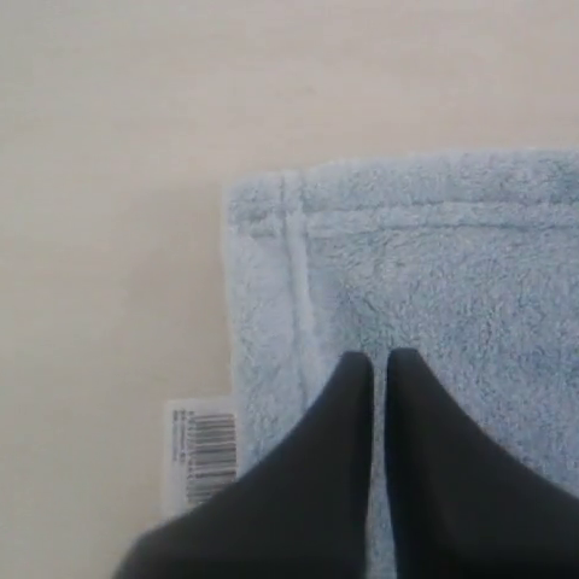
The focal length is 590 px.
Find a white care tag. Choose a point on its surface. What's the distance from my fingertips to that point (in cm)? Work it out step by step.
Where the fingertips would meet: at (387, 421), depth ~ 12.0 cm
White care tag: at (200, 425), depth ~ 16.4 cm
Forward = object depth - fingertip depth = 16.4 - 12.0 = 4.4 cm
Right of the fingertips ~ -5.1 cm
Down from the fingertips ~ 1.3 cm
Total distance = sqrt(forward**2 + right**2 + down**2) = sqrt(4.4**2 + (-5.1)**2 + 1.3**2) = 6.9 cm
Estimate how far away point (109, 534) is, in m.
0.163
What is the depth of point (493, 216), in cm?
16.6
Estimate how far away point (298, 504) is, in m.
0.063
